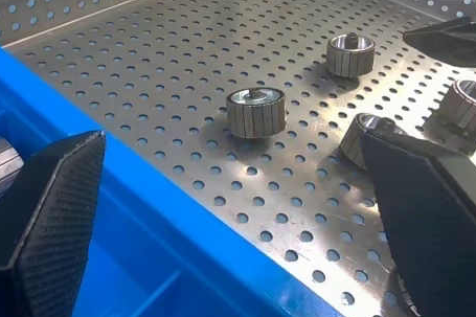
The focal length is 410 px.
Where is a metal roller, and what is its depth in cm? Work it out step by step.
Position in the image: (255, 110)
Edge pixels: (227, 112), (285, 112)
Size in pixels = 285 - 227 = 58 px
Actual size ≈ 3.4 cm
Depth = focal length · actual size / size in pixels = 410 · 3.4 / 58 = 24.0 cm
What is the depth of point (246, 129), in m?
0.24
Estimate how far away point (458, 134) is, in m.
0.28
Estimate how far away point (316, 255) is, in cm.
19.7
